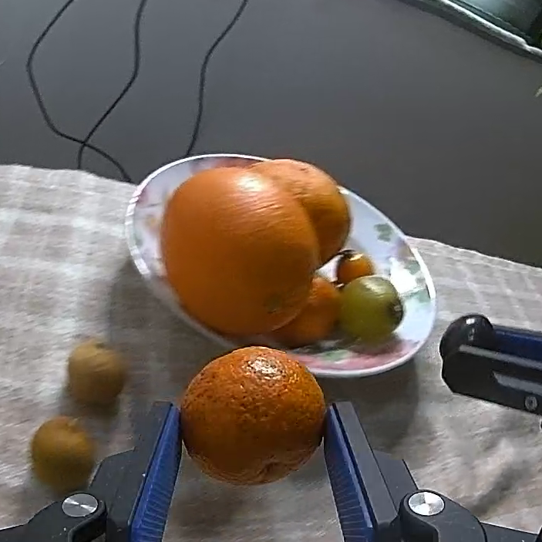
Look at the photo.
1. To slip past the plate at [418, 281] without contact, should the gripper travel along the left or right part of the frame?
Left
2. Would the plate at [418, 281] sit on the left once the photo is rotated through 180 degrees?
Yes
